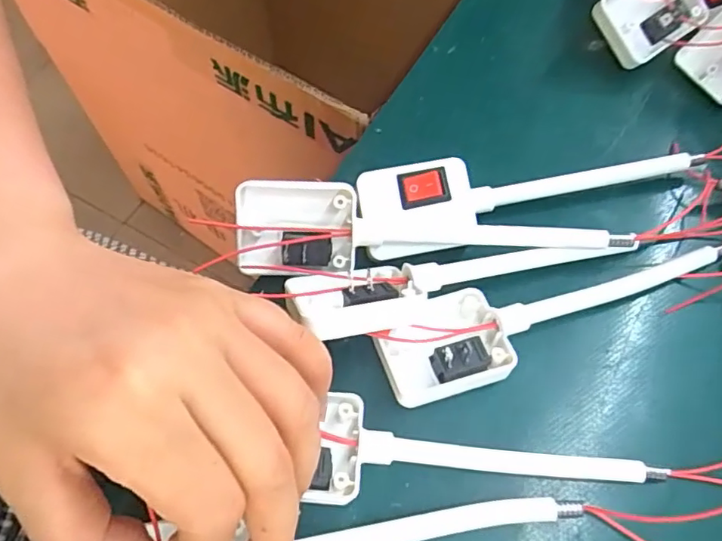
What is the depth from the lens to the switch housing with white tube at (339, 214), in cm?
22.8
